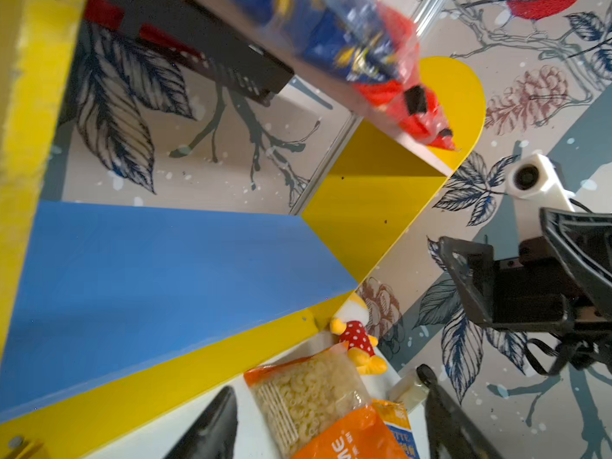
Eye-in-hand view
**Between the plush toy seen at (354,340) and pixel (236,289), what's the distance? Measure in centimeters. Leave out the unit.**
30.7

**Report the depth value at pixel (236,289). Measure in centimeters. Leave out the unit.**
38.2

**What's the front-to-back distance from pixel (231,274) to the plush toy seen at (354,340), relative to the camera? Measure in centimeters. Leave out the unit.**
18.5

**distance camera pixel (332,444)
Measure in centimeters. Leave out the unit.**
38.3

**So which is further, pixel (419,104) or pixel (383,435)?**
pixel (383,435)

**Tell me the distance from the viewpoint to pixel (462,101). Measure in centimeters. Leave out the unit.**
45.7

**please estimate depth for pixel (93,32)
Measure in centimeters. Leave out the unit.**
40.5

